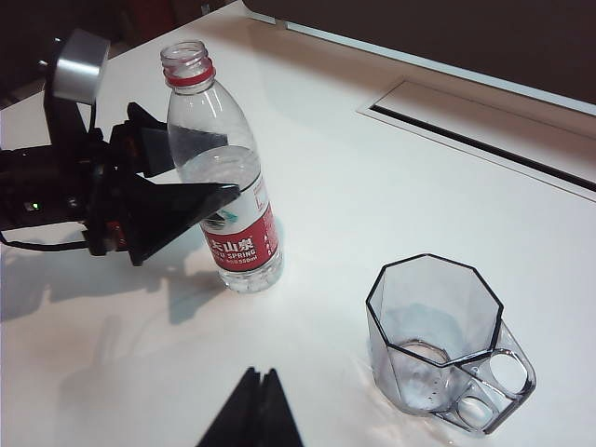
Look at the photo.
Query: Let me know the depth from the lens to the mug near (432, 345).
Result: 35.4 cm
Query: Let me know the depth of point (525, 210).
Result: 44.9 cm
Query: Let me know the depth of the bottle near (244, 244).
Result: 34.8 cm
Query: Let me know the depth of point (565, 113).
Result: 55.9 cm
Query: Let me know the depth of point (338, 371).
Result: 34.6 cm
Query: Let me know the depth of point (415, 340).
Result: 35.8 cm
